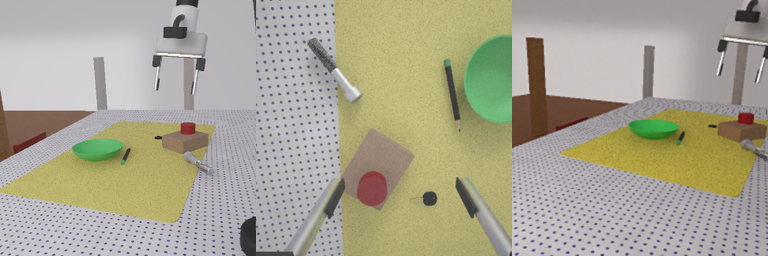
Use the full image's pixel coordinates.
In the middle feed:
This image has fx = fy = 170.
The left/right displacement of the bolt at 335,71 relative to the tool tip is 3.6 inches left.
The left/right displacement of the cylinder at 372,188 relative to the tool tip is 1.4 inches left.
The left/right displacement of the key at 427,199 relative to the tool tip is 1.9 inches right.
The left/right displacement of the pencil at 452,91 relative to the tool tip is 3.3 inches right.
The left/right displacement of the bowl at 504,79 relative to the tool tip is 6.9 inches right.
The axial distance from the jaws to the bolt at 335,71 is 5.7 inches.
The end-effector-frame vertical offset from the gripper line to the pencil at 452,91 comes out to 2.1 inches up.
